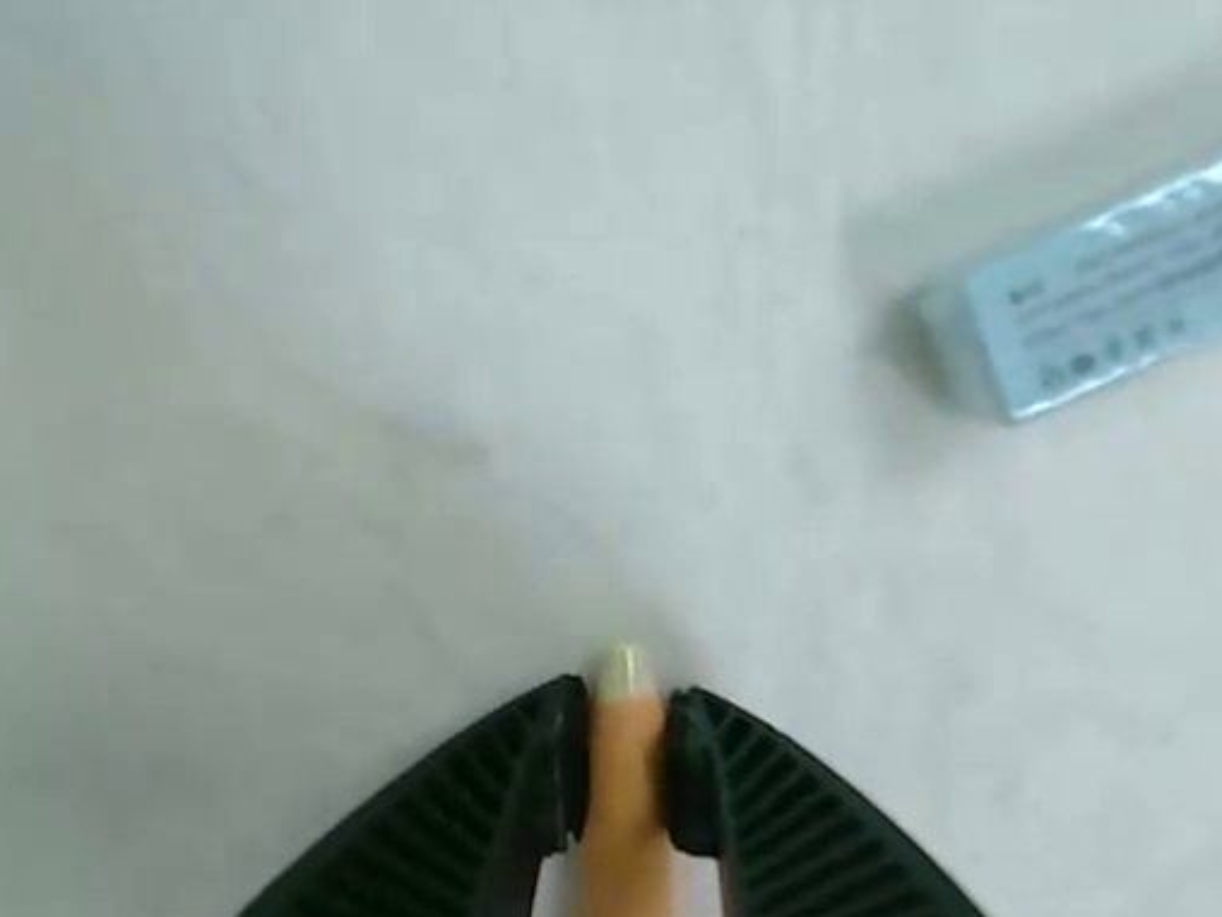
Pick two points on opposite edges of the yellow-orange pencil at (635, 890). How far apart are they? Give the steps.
Physical size ~ 1.1 cm
Endpoints: (583, 890), (669, 890)
Apparent size = 669 - 583 = 86 px
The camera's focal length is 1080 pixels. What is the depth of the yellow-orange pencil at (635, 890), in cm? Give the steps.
Distance = focal length * physical size / apparent size = 1080 * 1.1 / 86 = 13.8 cm
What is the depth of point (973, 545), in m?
0.13
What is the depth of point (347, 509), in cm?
12.7
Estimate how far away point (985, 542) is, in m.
0.13
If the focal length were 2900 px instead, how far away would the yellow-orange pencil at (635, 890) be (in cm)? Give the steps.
Distance = focal length * physical size / apparent size = 2900 * 1.1 / 86 = 37.1 cm
